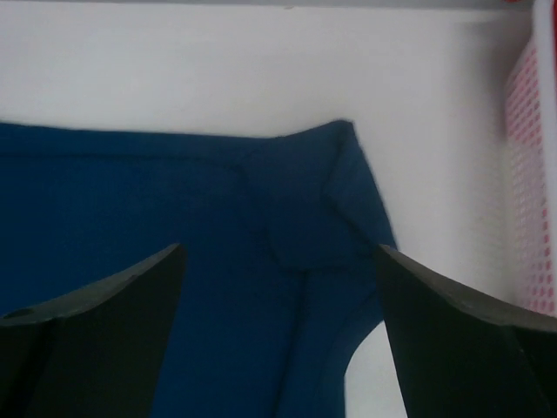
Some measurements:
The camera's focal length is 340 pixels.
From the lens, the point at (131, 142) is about 38.3cm away.
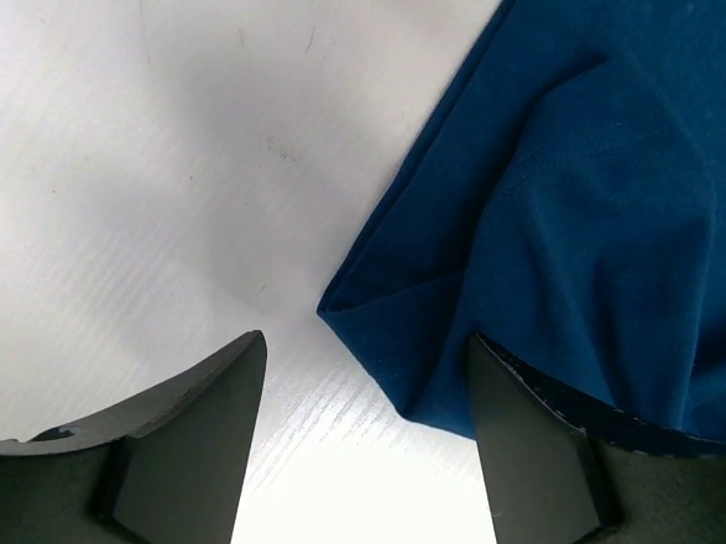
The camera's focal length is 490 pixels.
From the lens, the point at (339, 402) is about 16.9cm away.
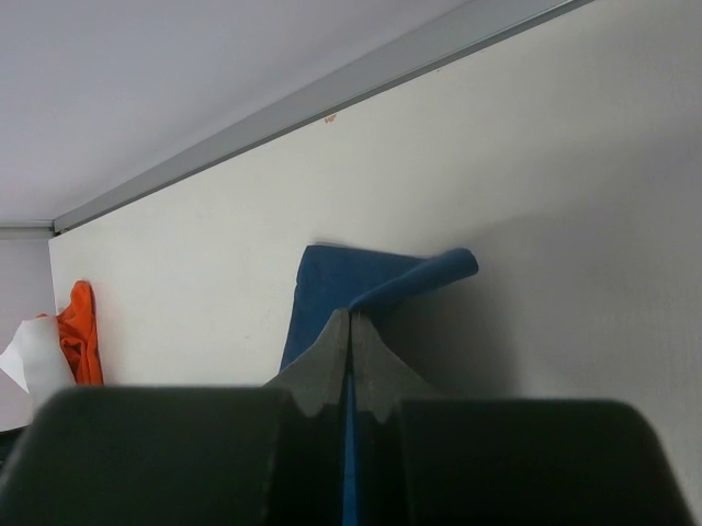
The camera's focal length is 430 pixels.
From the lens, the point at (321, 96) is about 27.8cm away.
